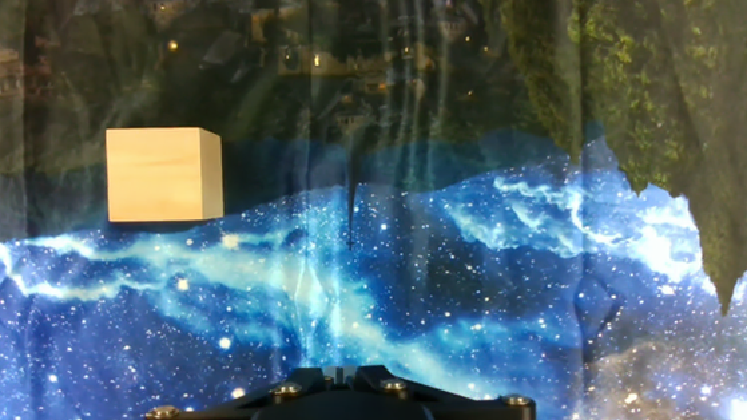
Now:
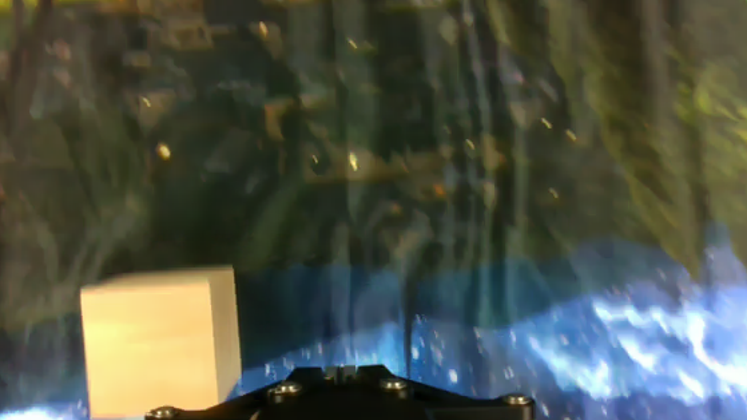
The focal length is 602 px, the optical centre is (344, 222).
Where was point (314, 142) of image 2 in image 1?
[288, 44]
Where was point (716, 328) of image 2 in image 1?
[590, 201]
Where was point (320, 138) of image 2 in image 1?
[292, 41]
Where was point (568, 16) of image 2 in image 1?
out of view
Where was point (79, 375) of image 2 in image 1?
[100, 209]
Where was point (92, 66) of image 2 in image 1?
out of view
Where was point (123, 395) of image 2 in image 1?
[135, 208]
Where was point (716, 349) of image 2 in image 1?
[588, 217]
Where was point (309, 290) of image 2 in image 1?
[277, 157]
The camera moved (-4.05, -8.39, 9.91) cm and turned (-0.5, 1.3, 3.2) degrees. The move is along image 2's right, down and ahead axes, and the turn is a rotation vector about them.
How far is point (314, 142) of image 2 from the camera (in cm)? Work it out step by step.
In image 1: (288, 44)
Lens distortion: small
Without the rotation = (288, 44) rotated by (0.5, -1.3, -3.2) degrees = (264, 42)
Shift in y = 42 - 142 = -100 px
Pixels from centre = 42 - 222 = -180 px
Depth = (focal length * move down - pixels from centre * move ahead) / shift = (602 * (-8.39) - (-180) * 9.91) / (-100) = (-5050.78 - (-1783.8)) / (-100) = -3266.98 / (-100) = 32.7 cm
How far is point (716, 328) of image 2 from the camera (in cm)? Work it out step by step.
In image 1: (590, 201)
Lens distortion: small
Without the rotation = (590, 201) rotated by (0.5, -1.3, -3.2) degrees = (573, 183)
Shift in y = 183 - 328 = -145 px
Pixels from centre = 183 - 222 = -39 px
Depth = (focal length * move down - pixels from centre * move ahead) / shift = (602 * (-8.39) - (-39) * 9.91) / (-145) = (-5050.78 - (-386.49)) / (-145) = -4664.29 / (-145) = 32.2 cm
